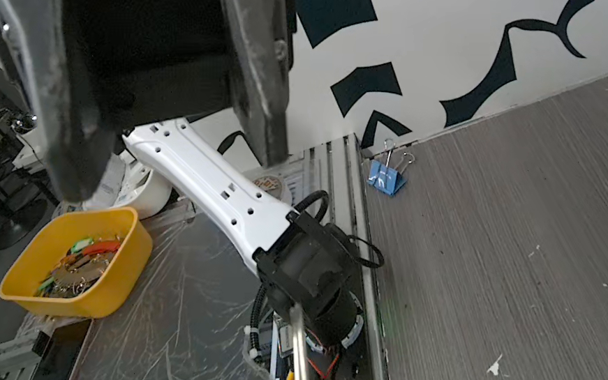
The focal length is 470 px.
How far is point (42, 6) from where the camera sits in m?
0.108

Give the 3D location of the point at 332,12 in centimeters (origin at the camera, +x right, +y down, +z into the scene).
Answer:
(3.8, -23.1, 63.1)

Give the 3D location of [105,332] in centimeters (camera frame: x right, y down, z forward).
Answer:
(-28.4, 18.8, 69.1)

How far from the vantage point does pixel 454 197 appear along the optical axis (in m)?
0.591

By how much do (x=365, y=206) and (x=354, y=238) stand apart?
56 mm

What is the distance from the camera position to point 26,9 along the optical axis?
0.352 ft

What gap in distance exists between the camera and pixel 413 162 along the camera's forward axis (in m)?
0.659

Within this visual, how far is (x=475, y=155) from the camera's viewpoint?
618 mm

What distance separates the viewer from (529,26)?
0.643 m

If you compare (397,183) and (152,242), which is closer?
(397,183)

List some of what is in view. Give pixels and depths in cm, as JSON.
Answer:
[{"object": "yellow bin", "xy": [77, 261], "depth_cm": 80.9}, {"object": "blue binder clip", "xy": [384, 179], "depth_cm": 64.6}]

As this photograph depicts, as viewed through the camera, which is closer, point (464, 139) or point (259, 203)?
point (259, 203)

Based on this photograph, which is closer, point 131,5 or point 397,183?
point 131,5

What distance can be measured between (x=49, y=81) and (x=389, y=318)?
47.3cm

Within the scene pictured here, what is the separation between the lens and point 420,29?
2.119ft

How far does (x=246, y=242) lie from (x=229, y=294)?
21.1 cm

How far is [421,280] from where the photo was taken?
1.756 feet

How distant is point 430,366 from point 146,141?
358mm
